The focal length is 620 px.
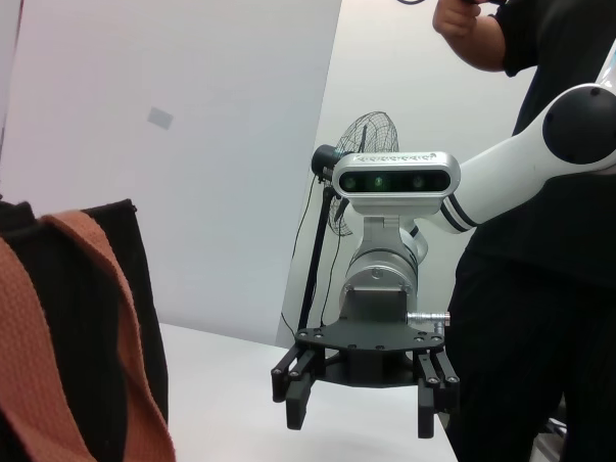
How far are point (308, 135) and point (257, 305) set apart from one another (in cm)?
24.5

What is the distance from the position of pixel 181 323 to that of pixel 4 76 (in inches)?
15.43

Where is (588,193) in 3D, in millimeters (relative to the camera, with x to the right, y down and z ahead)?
(373, -49, 834)

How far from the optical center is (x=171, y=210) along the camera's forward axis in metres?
0.84

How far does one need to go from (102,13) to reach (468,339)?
0.70 meters

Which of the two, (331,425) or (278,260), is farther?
(278,260)

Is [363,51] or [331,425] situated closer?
[331,425]

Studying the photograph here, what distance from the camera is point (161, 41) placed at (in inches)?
31.67

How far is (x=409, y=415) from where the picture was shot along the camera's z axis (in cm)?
71.1

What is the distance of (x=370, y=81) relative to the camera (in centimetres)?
273.2

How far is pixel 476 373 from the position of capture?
0.96 meters

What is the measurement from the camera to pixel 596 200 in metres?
0.83

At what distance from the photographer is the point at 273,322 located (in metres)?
0.87

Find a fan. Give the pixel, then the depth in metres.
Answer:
(368, 139), 2.773 metres

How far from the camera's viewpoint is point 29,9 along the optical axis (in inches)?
31.48

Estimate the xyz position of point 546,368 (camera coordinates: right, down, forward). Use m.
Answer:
(0.350, 0.202, 0.920)

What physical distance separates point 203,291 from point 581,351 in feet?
1.76

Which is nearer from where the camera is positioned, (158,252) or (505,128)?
(158,252)
